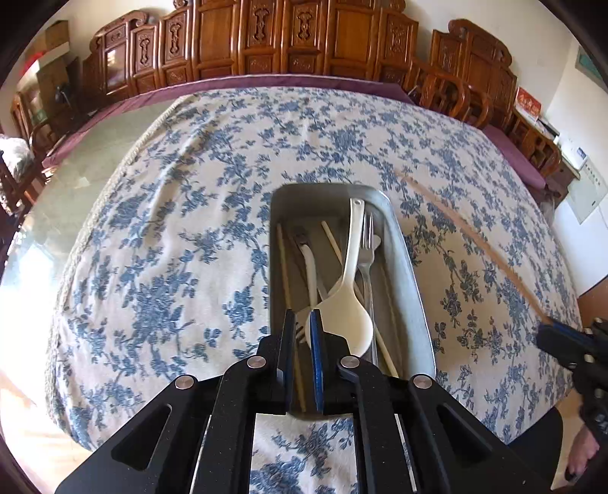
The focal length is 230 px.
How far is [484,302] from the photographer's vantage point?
0.752 ft

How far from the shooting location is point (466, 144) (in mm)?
447

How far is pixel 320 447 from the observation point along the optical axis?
151 mm

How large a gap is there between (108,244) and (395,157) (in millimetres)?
471

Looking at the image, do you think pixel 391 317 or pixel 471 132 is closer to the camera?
pixel 391 317

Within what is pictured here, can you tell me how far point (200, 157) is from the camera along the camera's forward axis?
1.069 feet

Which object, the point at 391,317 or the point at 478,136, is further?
the point at 478,136

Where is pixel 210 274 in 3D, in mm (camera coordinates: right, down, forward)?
(-96, 17, 228)

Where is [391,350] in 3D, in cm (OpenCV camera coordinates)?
(8.3, 8.7, 19.9)

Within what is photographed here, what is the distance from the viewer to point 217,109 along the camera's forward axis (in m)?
0.423

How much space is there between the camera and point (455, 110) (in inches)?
23.00

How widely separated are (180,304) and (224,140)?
29.3 centimetres

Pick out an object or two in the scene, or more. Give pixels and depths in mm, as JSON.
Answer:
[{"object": "blue-flowered tablecloth", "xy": [171, 228], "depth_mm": 254}, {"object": "white spoon", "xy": [352, 300], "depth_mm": 192}, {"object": "metal fork", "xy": [367, 247], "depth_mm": 231}, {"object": "metal tray", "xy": [409, 274], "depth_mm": 188}]

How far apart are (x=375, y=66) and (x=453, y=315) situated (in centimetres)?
125.8

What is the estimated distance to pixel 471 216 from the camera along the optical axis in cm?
30.5

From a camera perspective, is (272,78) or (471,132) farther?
(272,78)

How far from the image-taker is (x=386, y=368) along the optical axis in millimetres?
188

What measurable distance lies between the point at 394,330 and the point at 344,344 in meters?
0.140
